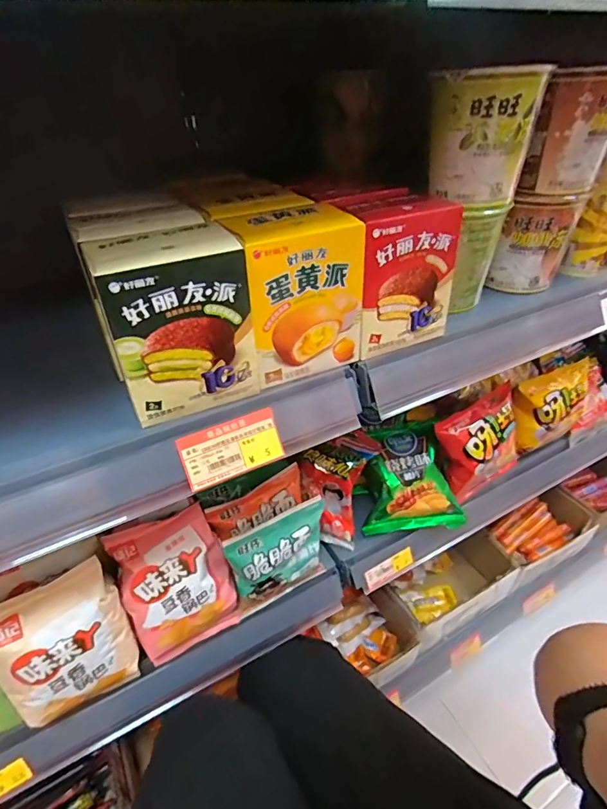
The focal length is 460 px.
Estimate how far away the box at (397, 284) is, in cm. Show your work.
Opposite edges: (390, 190), (390, 352)
Physical span ≈ 12.8 cm
Apparent span = 352 − 190 = 162 px
Distance from the camera = focal length × physical span / apparent span = 460 × 12.8 / 162 = 36.3 cm
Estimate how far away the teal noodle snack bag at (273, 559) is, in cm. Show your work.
Opposite edges: (224, 555), (323, 506)
Physical span ≈ 11.1 cm
Apparent span = √((323 − 224)² + (555 − 506)²) = 110 px
Distance from the camera = focal length × physical span / apparent span = 460 × 11.1 / 110 = 46.4 cm
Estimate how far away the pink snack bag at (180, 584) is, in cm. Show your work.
Opposite edges: (134, 526), (184, 651)
Physical span ≈ 12.8 cm
Apparent span = √((184 − 134)² + (651 − 526)²) = 135 px
Distance from the camera = focal length × physical span / apparent span = 460 × 12.8 / 135 = 43.6 cm
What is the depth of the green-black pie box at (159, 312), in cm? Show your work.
Opposite edges: (153, 232), (207, 409)
Physical span ≈ 12.1 cm
Apparent span = √((207 − 153)² + (409 − 232)²) = 185 px
Distance from the camera = focal length × physical span / apparent span = 460 × 12.1 / 185 = 30.1 cm
